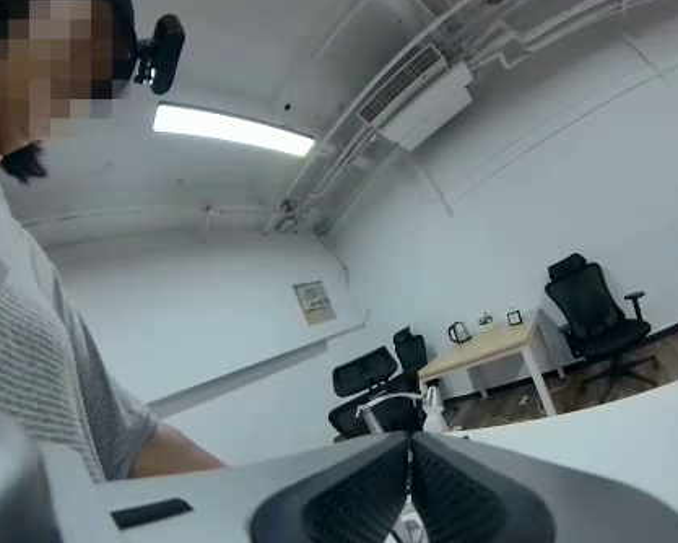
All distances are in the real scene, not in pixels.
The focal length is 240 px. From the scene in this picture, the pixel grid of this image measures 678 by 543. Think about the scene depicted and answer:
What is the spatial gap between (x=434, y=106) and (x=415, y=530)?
9.123 feet

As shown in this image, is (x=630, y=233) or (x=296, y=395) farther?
(x=296, y=395)

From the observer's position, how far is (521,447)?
0.348m

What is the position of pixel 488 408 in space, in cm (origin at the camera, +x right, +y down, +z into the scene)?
(143.2, 135.1, 187.1)

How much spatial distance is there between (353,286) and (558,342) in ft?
8.813

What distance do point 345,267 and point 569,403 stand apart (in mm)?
3182

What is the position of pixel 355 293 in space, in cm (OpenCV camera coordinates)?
(22.7, 31.2, 356.4)

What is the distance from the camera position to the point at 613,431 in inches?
8.07

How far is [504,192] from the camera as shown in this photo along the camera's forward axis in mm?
1997

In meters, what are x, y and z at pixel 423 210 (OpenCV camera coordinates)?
(0.924, -0.714, 2.677)

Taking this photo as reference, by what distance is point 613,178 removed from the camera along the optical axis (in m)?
1.236

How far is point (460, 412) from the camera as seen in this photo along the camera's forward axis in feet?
7.006

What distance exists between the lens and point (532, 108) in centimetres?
171.5

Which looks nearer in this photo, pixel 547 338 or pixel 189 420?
pixel 547 338

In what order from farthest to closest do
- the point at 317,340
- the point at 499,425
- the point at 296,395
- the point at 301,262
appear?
the point at 301,262, the point at 317,340, the point at 296,395, the point at 499,425

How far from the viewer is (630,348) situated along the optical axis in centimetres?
77.2

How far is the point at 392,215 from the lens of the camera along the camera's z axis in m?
3.000

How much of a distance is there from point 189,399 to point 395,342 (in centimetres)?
219.6

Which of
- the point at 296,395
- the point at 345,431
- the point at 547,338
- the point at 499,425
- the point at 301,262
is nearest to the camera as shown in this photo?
the point at 345,431

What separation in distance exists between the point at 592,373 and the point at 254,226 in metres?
4.055

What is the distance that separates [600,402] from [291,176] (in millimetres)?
3699

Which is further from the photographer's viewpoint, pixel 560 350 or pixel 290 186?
pixel 290 186

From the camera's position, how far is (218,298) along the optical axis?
2.564m
